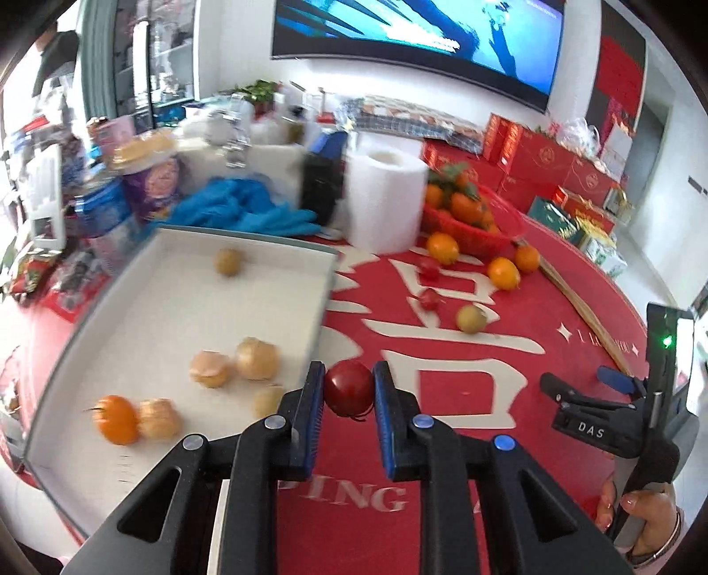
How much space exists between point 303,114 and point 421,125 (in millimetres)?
1364

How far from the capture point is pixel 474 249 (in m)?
0.296

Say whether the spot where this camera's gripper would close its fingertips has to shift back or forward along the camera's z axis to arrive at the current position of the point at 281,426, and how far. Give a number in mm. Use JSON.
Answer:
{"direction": "back", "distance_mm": 54}

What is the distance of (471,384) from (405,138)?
59.67 inches

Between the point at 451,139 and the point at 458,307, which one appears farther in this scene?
the point at 451,139

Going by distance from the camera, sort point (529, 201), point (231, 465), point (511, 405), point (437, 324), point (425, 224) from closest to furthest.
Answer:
point (231, 465) < point (511, 405) < point (437, 324) < point (425, 224) < point (529, 201)

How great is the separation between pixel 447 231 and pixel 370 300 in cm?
12.5

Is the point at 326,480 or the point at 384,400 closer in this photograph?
the point at 384,400

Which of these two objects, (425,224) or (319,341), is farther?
(425,224)

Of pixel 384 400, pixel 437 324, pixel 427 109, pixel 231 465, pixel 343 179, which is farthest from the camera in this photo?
pixel 427 109

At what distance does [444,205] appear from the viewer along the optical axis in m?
0.298

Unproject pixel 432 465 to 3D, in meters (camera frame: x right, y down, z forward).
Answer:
(0.022, 0.043, 0.059)

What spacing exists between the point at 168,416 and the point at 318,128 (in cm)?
36.7

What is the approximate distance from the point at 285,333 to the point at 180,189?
9.02 inches

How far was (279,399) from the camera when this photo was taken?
0.153m

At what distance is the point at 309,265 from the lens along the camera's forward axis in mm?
251

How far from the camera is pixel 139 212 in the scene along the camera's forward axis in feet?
0.750

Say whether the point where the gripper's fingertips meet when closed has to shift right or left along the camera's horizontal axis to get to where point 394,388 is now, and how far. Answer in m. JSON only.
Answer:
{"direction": "right", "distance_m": 0.017}

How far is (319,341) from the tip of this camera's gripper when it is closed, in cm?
8.4

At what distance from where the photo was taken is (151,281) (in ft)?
0.750

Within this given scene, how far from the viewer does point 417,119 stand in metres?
1.228

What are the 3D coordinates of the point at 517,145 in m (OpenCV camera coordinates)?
(0.862, -0.797, 1.012)

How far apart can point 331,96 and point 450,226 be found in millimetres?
1659

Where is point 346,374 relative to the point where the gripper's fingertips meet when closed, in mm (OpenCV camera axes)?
(0, -6, -24)

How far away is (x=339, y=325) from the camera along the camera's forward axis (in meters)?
0.224

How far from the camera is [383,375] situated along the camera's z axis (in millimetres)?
105

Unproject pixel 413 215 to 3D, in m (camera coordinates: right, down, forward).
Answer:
(0.069, -0.091, 0.269)
